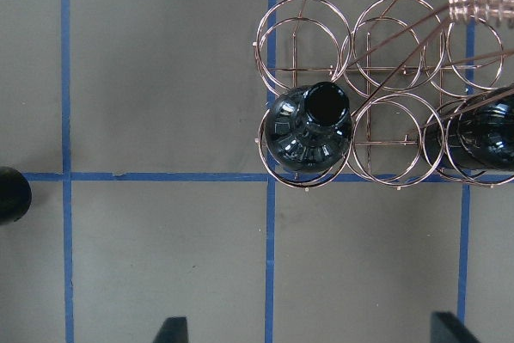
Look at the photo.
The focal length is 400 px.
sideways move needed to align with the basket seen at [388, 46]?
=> 11.9 centimetres to the right
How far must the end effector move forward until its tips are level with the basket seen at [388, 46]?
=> 33.1 centimetres
